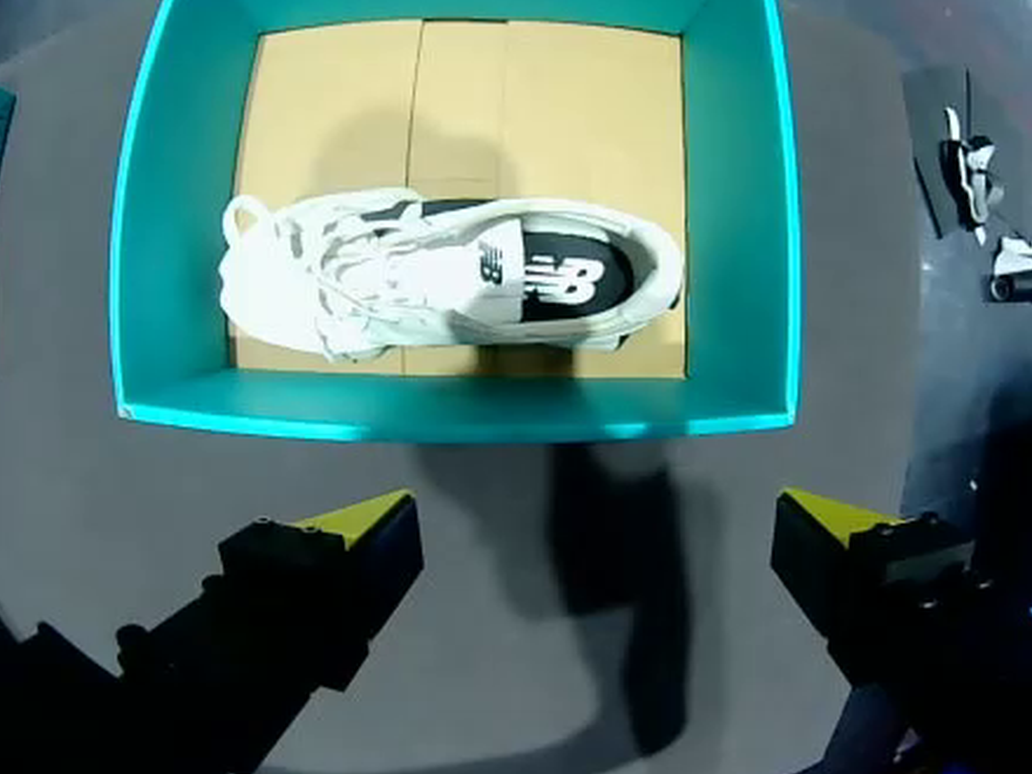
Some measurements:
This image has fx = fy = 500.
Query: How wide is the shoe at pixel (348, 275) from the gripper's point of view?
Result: 7.3 centimeters
